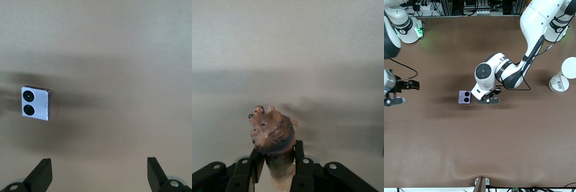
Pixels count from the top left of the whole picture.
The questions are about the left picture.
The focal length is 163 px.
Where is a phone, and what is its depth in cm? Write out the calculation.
Pixel: (36, 103)
Edge pixels: (21, 102), (49, 103)
Span in pixels = sqrt((49 - 21)^2 + (103 - 102)^2) = 28 px
Actual span ≈ 7.7 cm
Distance = focal length * actual span / span in pixels = 163 * 7.7 / 28 = 44.8 cm
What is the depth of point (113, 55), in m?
0.377
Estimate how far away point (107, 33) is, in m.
0.363
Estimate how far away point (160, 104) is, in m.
0.399
